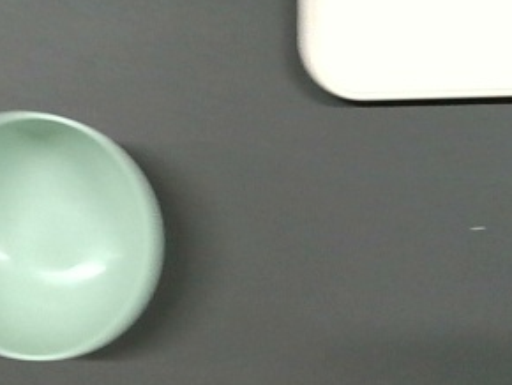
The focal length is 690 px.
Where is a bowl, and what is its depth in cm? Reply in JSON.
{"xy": [34, 237], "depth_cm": 41.6}
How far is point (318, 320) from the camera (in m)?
0.423
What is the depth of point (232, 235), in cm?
41.8
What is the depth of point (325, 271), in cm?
41.9
